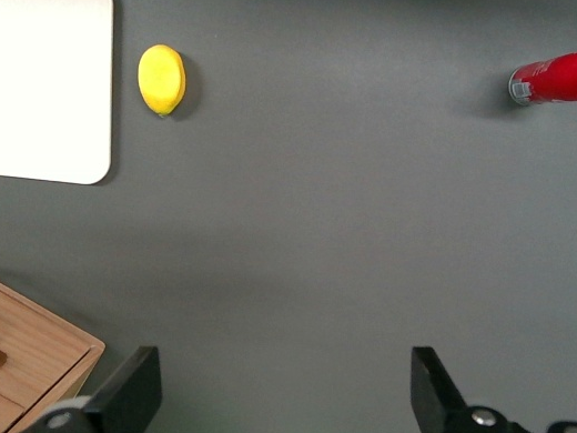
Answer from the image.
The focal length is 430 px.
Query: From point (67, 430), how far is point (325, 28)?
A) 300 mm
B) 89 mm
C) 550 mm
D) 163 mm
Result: C)
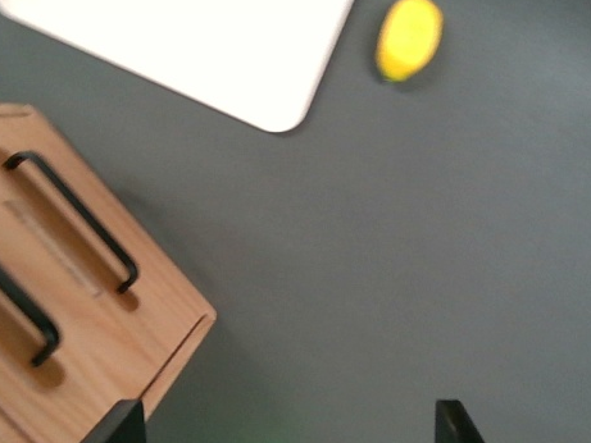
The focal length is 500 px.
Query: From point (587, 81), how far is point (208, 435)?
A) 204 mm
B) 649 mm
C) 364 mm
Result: B)
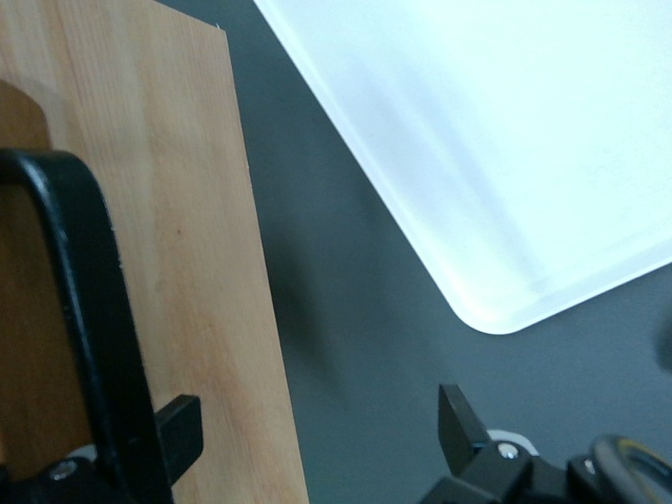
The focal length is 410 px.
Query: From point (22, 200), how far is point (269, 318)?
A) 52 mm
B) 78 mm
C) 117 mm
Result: C)
